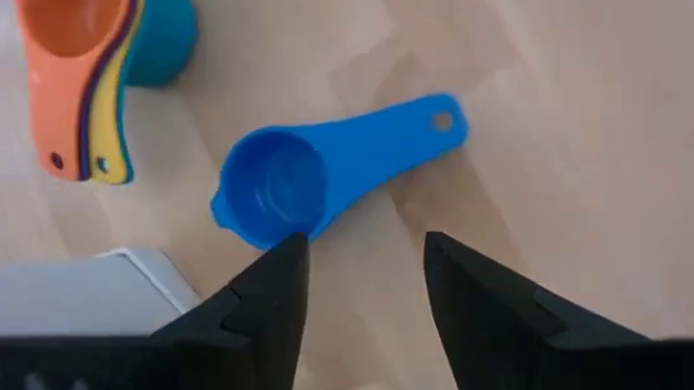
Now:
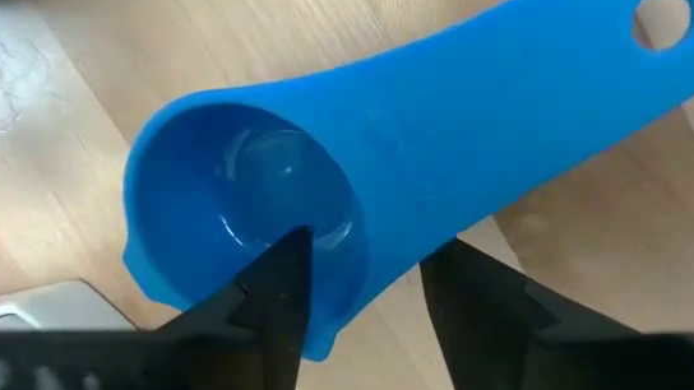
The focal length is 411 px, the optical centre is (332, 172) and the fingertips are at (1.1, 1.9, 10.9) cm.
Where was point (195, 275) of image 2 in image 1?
[247, 220]
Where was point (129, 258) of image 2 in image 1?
[215, 201]
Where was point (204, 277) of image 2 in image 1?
[251, 221]
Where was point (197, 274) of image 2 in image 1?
[248, 220]
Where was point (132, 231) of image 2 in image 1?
[221, 187]
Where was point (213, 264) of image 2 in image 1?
[256, 218]
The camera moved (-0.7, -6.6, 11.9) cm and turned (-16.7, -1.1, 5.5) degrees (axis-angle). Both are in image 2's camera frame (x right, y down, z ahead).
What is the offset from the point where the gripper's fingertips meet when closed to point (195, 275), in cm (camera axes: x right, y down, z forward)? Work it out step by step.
In image 1: (247, 220)
Lens distortion: small
Without the rotation = (247, 220) rotated by (16.7, 1.1, -5.5) degrees = (254, 107)
Disparity in y = 107 - 275 = -168 px
Pixels from centre = 107 - 172 = -65 px
Depth = (focal length × move down - pixels from centre × move ahead) / disparity = (411 × (-6.6) - (-65) × 11.9) / (-168) = (-2712.6 - (-773.5)) / (-168) = -1939.1 / (-168) = 11.5 cm
Right of the camera = (x - centre x) × depth / focal length = (195 - 332) × 11.5 / 411 = -3.8 cm
Down from the camera = (y - centre y) × depth / focal length = (275 - 172) × 11.5 / 411 = 2.9 cm
Offset = (right, down, depth) - fingertips = (-3.8, 2.9, 11.5) - (1.1, 1.9, 10.9) = (-4.9, 1.0, 0.6) cm
Between the fingers? maybe
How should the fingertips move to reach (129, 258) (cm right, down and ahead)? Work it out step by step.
In image 1: (215, 201)
Lens distortion: small
Without the rotation = (215, 201) rotated by (16.7, 1.1, -5.5) degrees = (219, 91)
Disparity in y = 91 - 258 = -167 px
Pixels from centre = 91 - 172 = -81 px
Depth = (focal length × move down - pixels from centre × move ahead) / disparity = (411 × (-6.6) - (-81) × 11.9) / (-167) = (-2712.6 - (-963.9)) / (-167) = -1748.7 / (-167) = 10.5 cm
Right of the camera = (x - centre x) × depth / focal length = (129 - 332) × 10.5 / 411 = -5.2 cm
Down from the camera = (y - centre y) × depth / focal length = (258 - 172) × 10.5 / 411 = 2.2 cm
Offset = (right, down, depth) - fingertips = (-5.2, 2.2, 10.5) - (1.1, 1.9, 10.9) = (-6.3, 0.3, -0.4) cm
Between the fingers? no
